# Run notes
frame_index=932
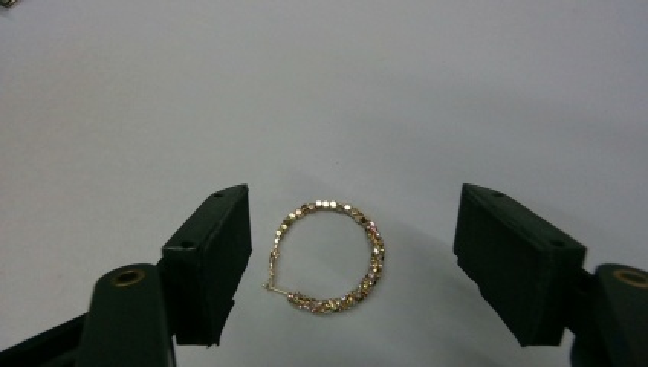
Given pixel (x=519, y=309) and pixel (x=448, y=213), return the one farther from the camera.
pixel (x=448, y=213)

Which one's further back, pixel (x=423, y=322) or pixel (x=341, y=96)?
pixel (x=341, y=96)

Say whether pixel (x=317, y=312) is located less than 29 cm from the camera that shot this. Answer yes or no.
Yes.

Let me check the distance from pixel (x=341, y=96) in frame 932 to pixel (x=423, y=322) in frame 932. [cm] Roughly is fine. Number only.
11

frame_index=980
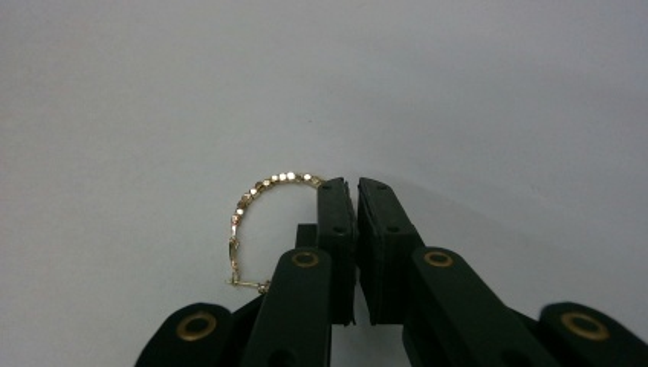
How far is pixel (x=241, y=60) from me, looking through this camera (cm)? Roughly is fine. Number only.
15

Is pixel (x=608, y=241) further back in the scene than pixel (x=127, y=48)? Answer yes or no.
No.

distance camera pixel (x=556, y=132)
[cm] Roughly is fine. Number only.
12

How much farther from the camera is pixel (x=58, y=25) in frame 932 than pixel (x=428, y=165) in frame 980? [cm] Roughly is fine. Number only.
11

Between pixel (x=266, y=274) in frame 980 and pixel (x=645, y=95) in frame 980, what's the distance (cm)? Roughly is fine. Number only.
16

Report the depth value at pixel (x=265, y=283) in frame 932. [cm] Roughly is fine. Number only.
13

